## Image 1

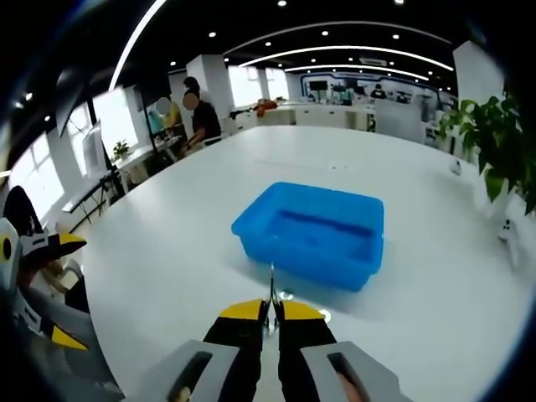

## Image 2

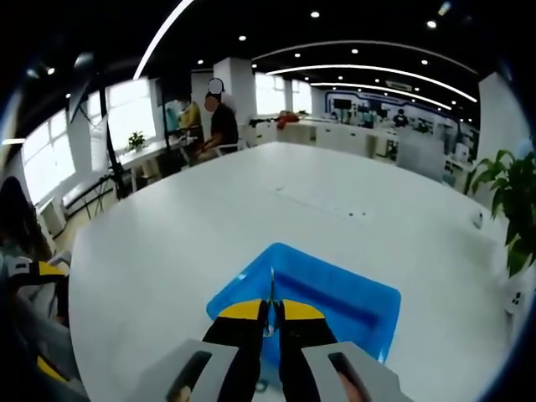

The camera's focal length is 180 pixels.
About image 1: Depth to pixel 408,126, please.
97.0 centimetres
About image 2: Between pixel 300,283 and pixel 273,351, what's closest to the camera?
pixel 273,351
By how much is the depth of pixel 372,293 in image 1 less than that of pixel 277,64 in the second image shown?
347.8 centimetres
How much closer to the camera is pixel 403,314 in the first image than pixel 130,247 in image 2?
15.8 centimetres
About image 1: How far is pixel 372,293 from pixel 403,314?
5.0 centimetres
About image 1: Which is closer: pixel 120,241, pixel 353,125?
pixel 120,241
